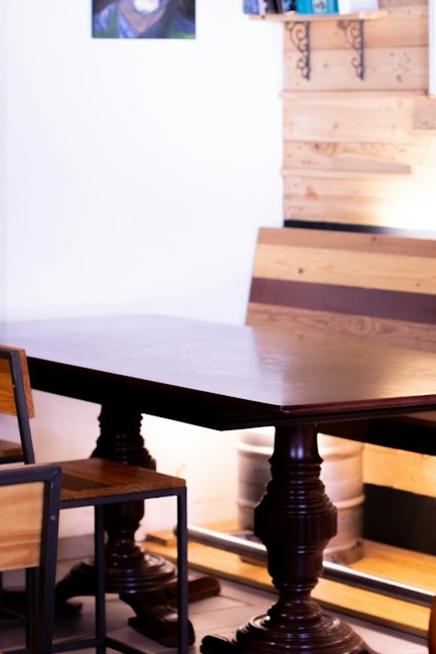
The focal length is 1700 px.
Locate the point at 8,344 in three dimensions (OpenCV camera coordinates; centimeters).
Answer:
(-60, 5, 491)

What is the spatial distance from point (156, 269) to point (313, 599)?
1.91m

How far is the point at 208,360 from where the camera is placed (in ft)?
15.1

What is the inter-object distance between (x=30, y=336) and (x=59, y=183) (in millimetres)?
1026

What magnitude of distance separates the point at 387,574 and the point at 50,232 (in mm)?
1695

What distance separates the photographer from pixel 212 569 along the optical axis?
5883 millimetres

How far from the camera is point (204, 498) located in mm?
6510

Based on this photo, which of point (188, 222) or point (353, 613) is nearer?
point (353, 613)

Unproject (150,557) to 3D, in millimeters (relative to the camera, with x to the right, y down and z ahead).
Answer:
(-211, 722, 5416)

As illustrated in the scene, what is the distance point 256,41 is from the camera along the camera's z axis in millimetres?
6501

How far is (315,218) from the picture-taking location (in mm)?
6503

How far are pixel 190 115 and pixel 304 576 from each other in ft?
7.82

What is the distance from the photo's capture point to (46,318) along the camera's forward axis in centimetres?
614

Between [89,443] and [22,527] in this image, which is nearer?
[22,527]

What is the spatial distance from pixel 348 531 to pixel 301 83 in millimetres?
1770

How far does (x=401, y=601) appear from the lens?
5374 mm

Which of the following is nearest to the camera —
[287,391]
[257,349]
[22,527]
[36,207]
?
[22,527]

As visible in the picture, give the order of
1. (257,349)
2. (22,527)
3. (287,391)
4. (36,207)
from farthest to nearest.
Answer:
(36,207) > (257,349) > (287,391) > (22,527)

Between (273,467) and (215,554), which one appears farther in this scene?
(215,554)

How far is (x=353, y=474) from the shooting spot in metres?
5.79

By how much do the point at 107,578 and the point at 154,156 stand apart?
5.81 feet

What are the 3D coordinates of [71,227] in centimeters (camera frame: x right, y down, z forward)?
(-53, -36, 617)

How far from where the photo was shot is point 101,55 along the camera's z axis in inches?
242
